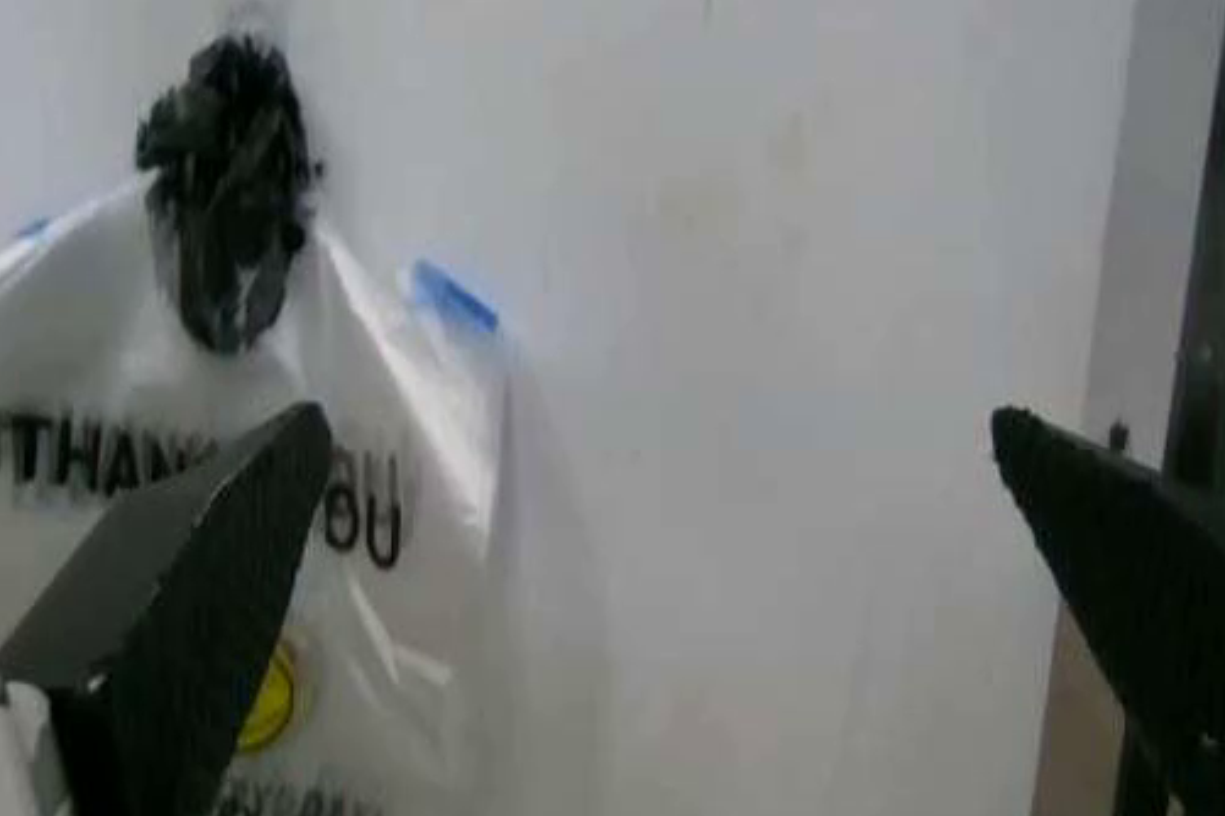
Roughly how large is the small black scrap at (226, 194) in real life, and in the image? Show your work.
True span ≈ 9.2 cm
Edges: (151, 211), (320, 175)
Apparent span = √((320 − 151)² + (211 − 175)²) = 173 px
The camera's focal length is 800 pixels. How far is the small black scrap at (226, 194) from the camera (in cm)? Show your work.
Distance from the camera = focal length × true span / apparent span = 800 × 9.2 / 173 = 42.5 cm
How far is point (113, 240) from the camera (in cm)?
43.2
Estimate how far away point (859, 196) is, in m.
0.466
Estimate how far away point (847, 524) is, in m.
0.481
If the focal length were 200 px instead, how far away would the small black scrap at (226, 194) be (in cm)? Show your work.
Distance from the camera = focal length × true span / apparent span = 200 × 9.2 / 173 = 10.6 cm
